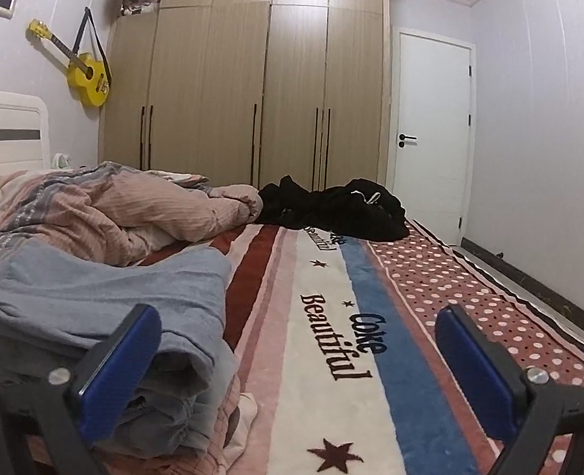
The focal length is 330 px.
**Question:** Point [105, 77] nearer to the lens than point [243, 225]? Yes or no?
**Answer:** no

**Question:** From the camera's point of view, how much farther is point [191, 33] than point [498, 317]? Reply in plain English.
**Answer:** Approximately 1.38 m.

**Question:** Out of the wardrobe seen at [249, 67] and point [304, 225], which one is the farther away? Reply in plain English.
**Answer:** I think the wardrobe seen at [249, 67].

**Question:** Verify: point [78, 350] has smaller depth from the camera than point [55, 144]. Yes or no?
**Answer:** yes

**Question:** Roughly how far is point [304, 225] from the wardrobe seen at [249, 67] in the actual scene? Reply in plain English.
**Answer:** It comes to 1.38 m.

**Question:** Checking: how far is point [191, 33] from point [498, 317]? Reply in plain English.
**Answer:** 2.43 m

